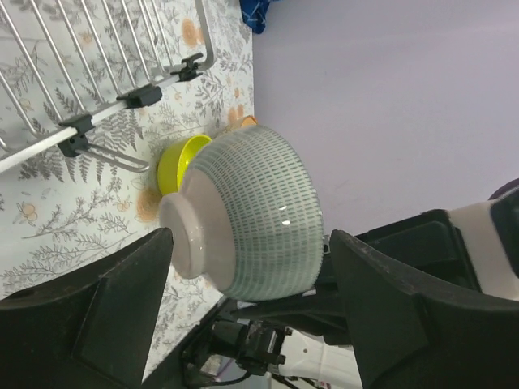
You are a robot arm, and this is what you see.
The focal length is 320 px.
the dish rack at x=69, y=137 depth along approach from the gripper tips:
4.0in
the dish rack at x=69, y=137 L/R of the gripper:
left
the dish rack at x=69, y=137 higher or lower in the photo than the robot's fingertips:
higher
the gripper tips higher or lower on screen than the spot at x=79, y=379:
higher
